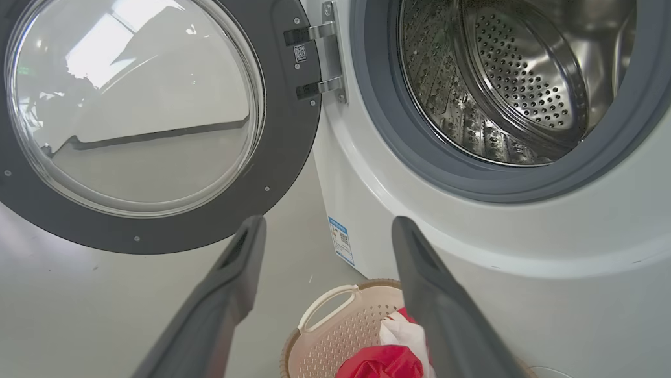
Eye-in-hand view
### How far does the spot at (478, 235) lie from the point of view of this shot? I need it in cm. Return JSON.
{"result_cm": 40.0}

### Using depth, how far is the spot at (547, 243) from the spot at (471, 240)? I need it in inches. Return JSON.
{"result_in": 3.6}

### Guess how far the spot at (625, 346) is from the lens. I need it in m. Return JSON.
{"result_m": 0.287}

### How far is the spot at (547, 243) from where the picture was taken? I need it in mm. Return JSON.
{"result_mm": 331}

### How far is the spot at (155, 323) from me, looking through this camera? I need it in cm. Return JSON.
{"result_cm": 68.5}

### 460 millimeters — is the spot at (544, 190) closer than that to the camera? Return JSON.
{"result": true}

